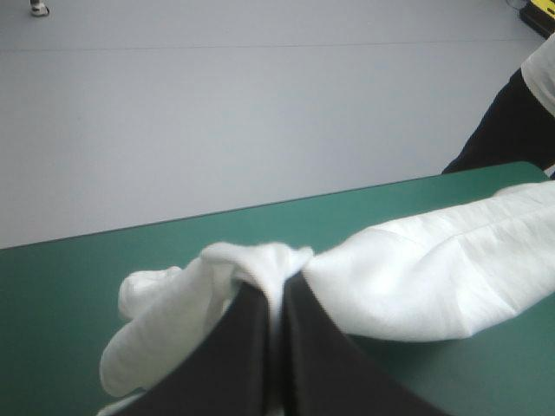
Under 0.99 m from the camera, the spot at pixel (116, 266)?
yes

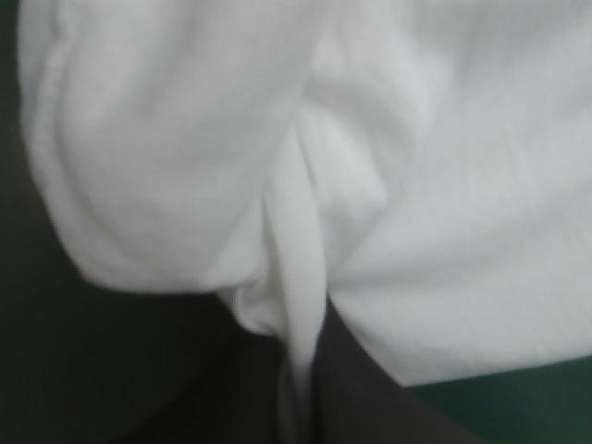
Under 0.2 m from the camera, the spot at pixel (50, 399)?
yes

